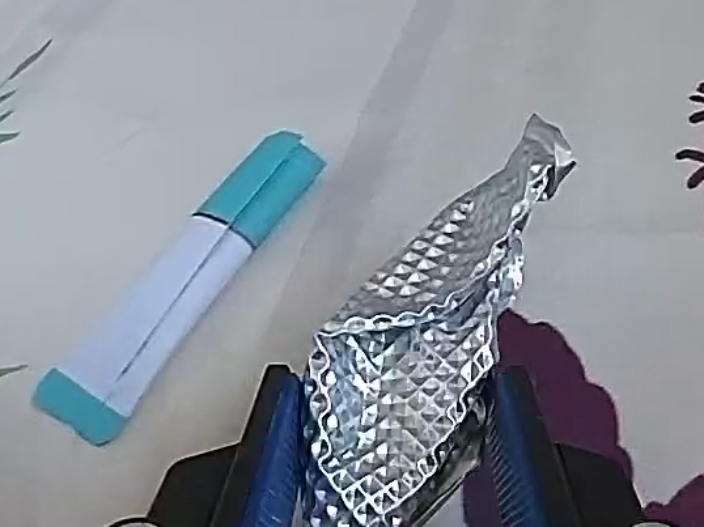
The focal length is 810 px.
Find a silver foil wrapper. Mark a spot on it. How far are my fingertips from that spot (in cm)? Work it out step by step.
Where the fingertips would meet: pixel (406, 412), depth ≈ 12.9 cm
Silver foil wrapper: pixel (399, 365), depth ≈ 11.9 cm
Ahead = object depth − fingertip depth = 11.9 − 12.9 = -1.0 cm
Right of the fingertips ≈ -0.1 cm
Down from the fingertips ≈ -1.0 cm
Straight-line distance = √(ahead² + right² + down²) = √((-1.0)² + (-0.1)² + (-1.0)²) = 1.4 cm
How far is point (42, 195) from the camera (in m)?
0.22
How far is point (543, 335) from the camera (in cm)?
16.5
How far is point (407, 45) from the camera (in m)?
0.25
